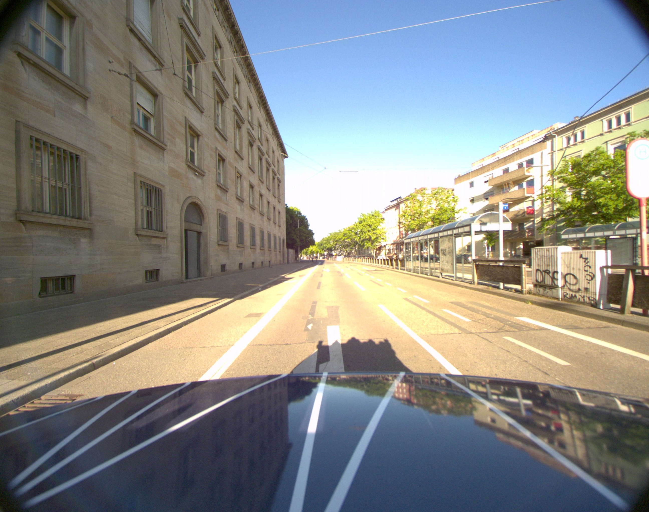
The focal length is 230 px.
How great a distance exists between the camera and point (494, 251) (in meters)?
35.7

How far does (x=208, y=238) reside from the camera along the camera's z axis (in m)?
14.2

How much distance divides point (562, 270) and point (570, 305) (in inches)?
35.2

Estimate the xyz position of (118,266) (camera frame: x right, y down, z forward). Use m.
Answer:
(-7.41, 0.27, 8.15)

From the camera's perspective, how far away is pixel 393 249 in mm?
65928

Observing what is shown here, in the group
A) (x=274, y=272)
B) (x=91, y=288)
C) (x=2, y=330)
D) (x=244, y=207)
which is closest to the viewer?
(x=2, y=330)

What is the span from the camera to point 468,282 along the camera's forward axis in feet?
37.7

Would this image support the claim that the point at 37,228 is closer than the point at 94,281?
Yes

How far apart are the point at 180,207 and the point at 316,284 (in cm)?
822

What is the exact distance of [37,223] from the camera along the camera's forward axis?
5.80 meters

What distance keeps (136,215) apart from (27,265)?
3699mm

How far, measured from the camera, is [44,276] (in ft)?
19.7

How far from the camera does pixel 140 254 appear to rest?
359 inches

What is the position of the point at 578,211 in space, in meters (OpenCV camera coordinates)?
(24.67, -4.62, 22.28)

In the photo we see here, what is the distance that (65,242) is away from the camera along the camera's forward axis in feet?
21.4

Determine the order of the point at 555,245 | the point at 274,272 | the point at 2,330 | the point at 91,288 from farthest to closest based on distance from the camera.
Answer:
the point at 555,245 > the point at 274,272 > the point at 91,288 > the point at 2,330

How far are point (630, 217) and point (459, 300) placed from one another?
27.3 metres

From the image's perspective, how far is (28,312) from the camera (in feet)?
18.6

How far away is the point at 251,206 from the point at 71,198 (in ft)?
52.3

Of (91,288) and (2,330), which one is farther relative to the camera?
(91,288)

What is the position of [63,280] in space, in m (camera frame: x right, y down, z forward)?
(-7.43, 0.61, 6.46)

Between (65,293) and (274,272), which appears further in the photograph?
(274,272)

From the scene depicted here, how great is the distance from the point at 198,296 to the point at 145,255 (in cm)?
290
